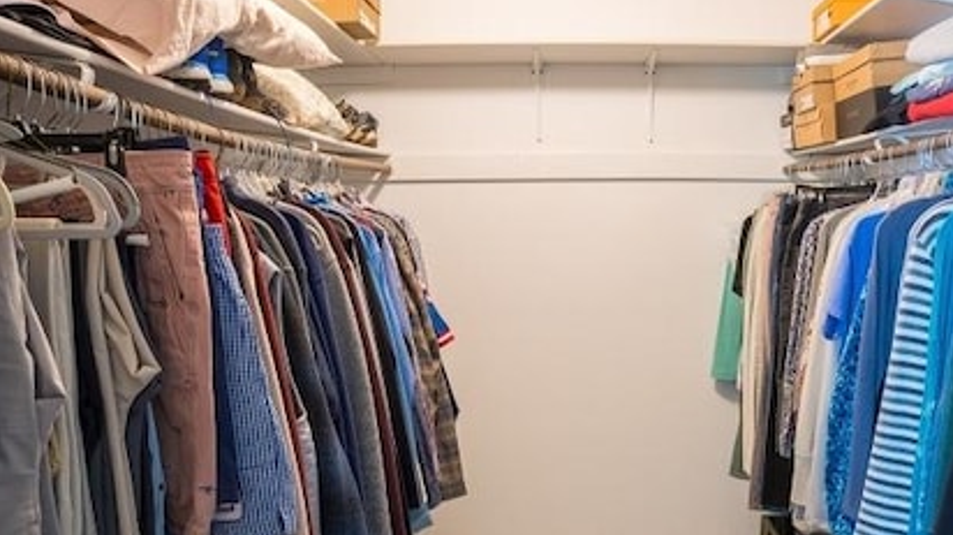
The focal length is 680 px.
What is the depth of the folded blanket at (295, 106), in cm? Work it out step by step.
Endpoints: (254, 62), (341, 139)
Real size ≈ 29.3 cm
Apparent size = √((341 − 254)² + (139 − 62)²) = 116 px
Depth = focal length × real size ÷ apparent size = 680 × 29.3 ÷ 116 = 171.8 cm
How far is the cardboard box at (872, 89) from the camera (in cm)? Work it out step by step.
Endpoints: (904, 40), (839, 138)
Real size ≈ 32.6 cm
Apparent size = √((904 − 839)² + (138 − 40)²) = 118 px
Depth = focal length × real size ÷ apparent size = 680 × 32.6 ÷ 118 = 187.9 cm
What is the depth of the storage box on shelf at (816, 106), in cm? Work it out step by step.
Endpoints: (808, 64), (813, 147)
Real size ≈ 25.8 cm
Apparent size = √((813 − 808)² + (147 − 64)²) = 83 px
Depth = focal length × real size ÷ apparent size = 680 × 25.8 ÷ 83 = 211.4 cm
